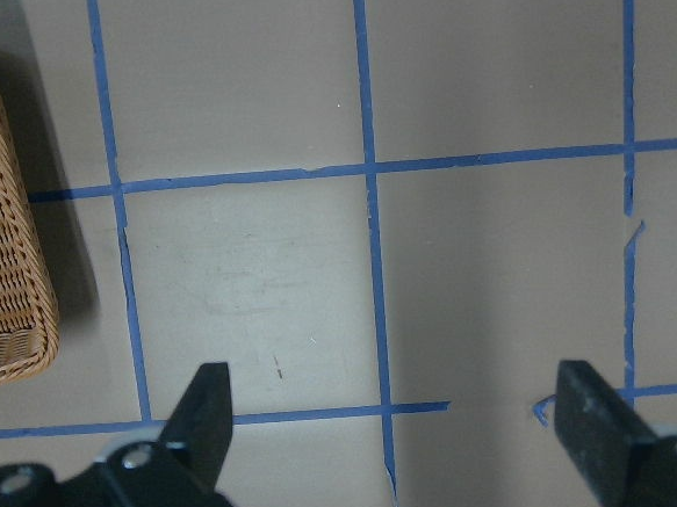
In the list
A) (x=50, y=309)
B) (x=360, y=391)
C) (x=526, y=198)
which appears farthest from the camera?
(x=360, y=391)

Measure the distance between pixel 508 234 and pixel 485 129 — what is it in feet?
0.333

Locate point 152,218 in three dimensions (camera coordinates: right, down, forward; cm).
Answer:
(-17.7, -3.3, 52.3)

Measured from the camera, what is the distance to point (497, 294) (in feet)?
1.710

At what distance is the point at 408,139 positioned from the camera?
0.501 meters

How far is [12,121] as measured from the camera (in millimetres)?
512

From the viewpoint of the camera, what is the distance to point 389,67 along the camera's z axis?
1.613ft

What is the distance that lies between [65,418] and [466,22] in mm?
547

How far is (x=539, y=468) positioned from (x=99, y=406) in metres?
0.449

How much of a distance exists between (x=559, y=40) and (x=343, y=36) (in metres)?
0.195

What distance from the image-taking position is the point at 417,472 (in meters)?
0.554

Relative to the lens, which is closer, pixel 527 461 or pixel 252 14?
pixel 252 14

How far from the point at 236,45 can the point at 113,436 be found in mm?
405

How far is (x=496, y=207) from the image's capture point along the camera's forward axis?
1.666 ft

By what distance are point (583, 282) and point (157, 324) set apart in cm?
41.6

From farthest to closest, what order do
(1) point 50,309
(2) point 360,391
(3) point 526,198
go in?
(2) point 360,391 → (3) point 526,198 → (1) point 50,309

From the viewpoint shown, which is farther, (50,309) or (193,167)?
(193,167)

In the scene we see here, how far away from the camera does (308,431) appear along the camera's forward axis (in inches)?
21.69

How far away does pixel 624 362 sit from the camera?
0.528m

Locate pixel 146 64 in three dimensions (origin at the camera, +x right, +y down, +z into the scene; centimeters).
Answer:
(-17.6, -17.4, 50.0)

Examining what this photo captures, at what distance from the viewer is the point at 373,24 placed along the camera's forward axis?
48.6 centimetres

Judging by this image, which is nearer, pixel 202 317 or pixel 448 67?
pixel 448 67

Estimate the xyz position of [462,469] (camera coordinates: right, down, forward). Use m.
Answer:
(0.126, 0.219, 0.551)
